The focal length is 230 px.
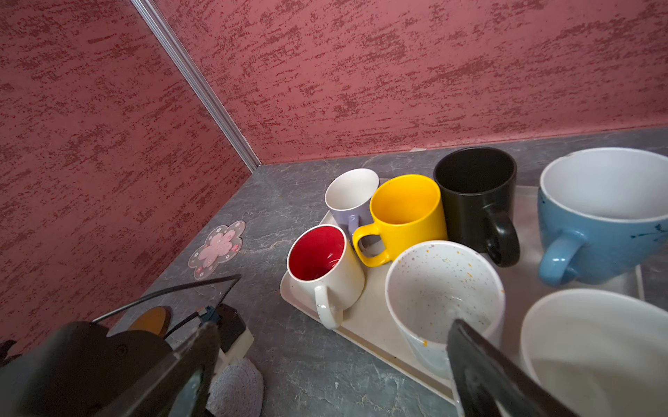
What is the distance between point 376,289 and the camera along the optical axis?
31.7 cm

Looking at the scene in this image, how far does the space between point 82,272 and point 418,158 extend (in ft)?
2.502

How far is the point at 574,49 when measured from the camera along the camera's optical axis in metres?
0.321

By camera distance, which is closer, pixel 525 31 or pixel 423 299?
pixel 423 299

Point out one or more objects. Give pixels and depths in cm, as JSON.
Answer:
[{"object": "speckled cup", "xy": [441, 288], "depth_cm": 26.3}]

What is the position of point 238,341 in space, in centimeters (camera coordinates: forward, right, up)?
(23.9, -9.3, -13.2)

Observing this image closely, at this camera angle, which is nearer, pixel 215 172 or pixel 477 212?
pixel 477 212

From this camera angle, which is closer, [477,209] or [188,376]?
[188,376]

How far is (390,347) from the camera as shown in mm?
264

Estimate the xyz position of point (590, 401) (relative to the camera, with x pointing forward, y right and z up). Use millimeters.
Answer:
(181, 202, -144)

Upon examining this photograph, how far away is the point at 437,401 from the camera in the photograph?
0.220 meters

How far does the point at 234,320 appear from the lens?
0.776 ft

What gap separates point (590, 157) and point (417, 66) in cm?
29.4

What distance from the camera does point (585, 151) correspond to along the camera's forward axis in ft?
0.686

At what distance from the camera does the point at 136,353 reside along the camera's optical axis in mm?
139

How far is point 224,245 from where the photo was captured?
1.808 feet

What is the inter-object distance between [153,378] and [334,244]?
274 millimetres

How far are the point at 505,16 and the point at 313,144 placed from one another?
462 mm
